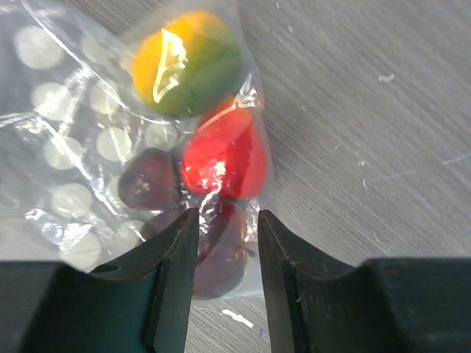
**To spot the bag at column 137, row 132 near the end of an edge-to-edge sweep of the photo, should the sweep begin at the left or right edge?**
Right.

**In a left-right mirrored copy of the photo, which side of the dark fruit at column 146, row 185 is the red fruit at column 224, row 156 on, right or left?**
Left.

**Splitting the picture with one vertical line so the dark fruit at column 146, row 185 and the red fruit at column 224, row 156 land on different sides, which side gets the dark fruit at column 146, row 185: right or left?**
Left.

